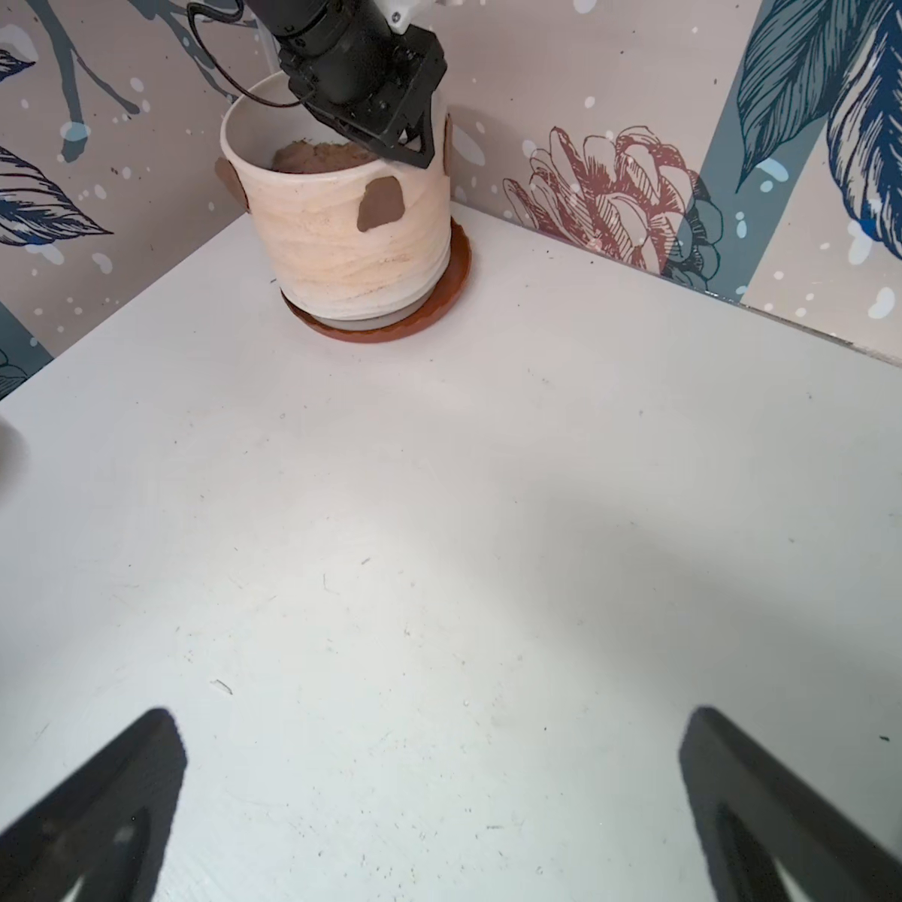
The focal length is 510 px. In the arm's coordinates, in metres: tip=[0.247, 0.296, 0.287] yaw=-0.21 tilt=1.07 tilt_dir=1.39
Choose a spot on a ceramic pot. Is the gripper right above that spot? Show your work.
Ceramic pot: pixel (354, 230)
Where the gripper would land: (453, 796)
Gap right in the picture ≈ -0.076 m
Gap up in the picture ≈ 0.382 m
Picture right, in the arm's axes = (cos(yaw), sin(yaw)) = (cos(-0.21), sin(-0.21)) = (0.978, -0.208)
Picture up, in the arm's axes = (-sin(yaw), cos(yaw)) = (0.208, 0.978)
Move = gap right × picture right + gap up × picture up = -0.076 × (0.978, -0.208) + 0.382 × (0.208, 0.978) = (0.005, 0.389) m
Target = tip + move = (0.247, 0.296) + (0.005, 0.389) = (0.252, 0.685) m
Distance to move = √(0.005² + 0.389²) = 0.389 m
Lined up (within 0.02 m)? 0.389 ≥ 0.02, so no
